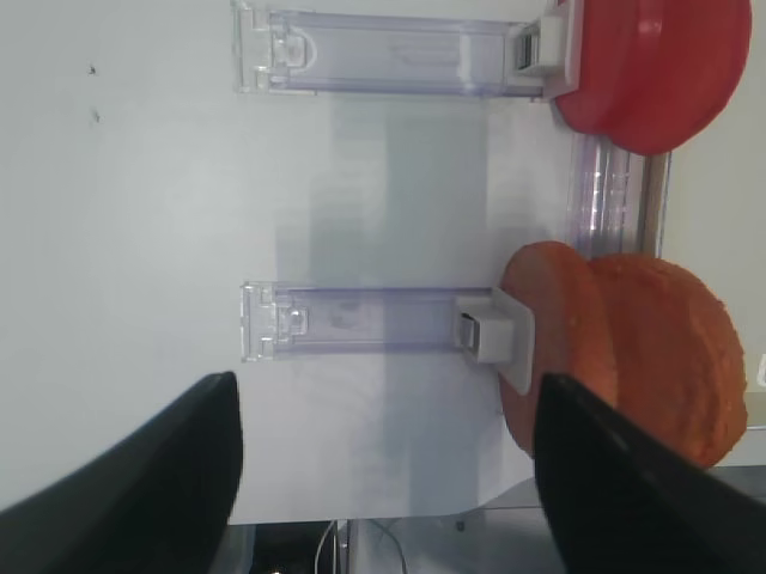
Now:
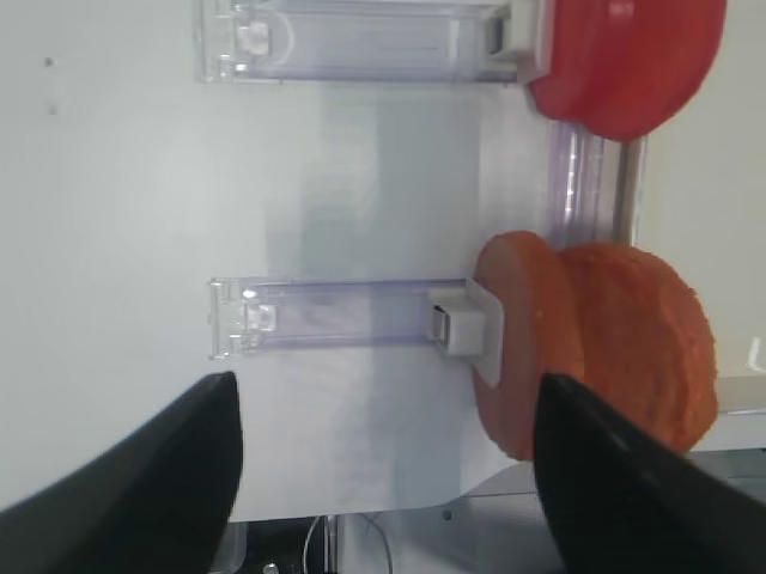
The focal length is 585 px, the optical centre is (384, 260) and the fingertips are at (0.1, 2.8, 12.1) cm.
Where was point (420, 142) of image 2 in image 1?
[446, 155]
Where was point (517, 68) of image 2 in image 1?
[544, 83]
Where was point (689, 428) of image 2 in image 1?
[720, 440]
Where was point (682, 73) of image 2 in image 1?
[713, 89]
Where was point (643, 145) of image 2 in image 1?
[667, 161]
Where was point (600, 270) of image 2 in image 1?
[628, 281]
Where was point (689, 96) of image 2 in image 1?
[720, 111]
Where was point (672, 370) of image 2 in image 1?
[702, 381]
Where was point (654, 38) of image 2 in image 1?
[683, 55]
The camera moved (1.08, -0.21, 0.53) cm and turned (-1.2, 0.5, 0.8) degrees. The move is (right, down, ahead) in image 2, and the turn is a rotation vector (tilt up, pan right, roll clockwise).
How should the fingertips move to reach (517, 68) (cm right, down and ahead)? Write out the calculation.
Same point in image 1: (544, 83)
Lens distortion: small
Corrected for the turn = (544, 83) rotated by (1.2, -0.5, -0.8) degrees = (537, 68)
Disparity in x = 537 - 517 = 20 px
Pixels from centre = 537 - 384 = 153 px
Depth = (focal length * move right - pixels from centre * move ahead) / disparity = (585 * 1.08 - 153 * 0.53) / 20 = (631.8 - 81.09) / 20 = 550.71 / 20 = 27.5 cm
Right of the camera = (x - centre x) * depth / focal length = (517 - 384) * 27.5 / 585 = 6.3 cm
Down from the camera = (y - centre y) * depth / focal length = (68 - 260) * 27.5 / 585 = -9.0 cm
From the fingertips = (right, down, depth) - fingertips = (6.3, -9.0, 27.5) - (0.1, 2.8, 12.1) = (6.2, -11.8, 15.4) cm
Between the fingers? no
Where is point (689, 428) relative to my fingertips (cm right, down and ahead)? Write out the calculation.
Same point in image 1: (720, 440)
Lens distortion: small, but the shift is too small to rely on once the turn is undone
Estimated depth ≈ 22.1 cm
Right of the camera = (x - centre x) * depth / focal length = (689 - 384) * 22.1 / 585 = 11.5 cm
Down from the camera = (y - centre y) * depth / focal length = (428 - 260) * 22.1 / 585 = 6.3 cm
From the fingertips = (right, down, depth) - fingertips = (11.5, 6.3, 22.1) - (0.1, 2.8, 12.1) = (11.4, 3.5, 10.0) cm
Between the fingers? no
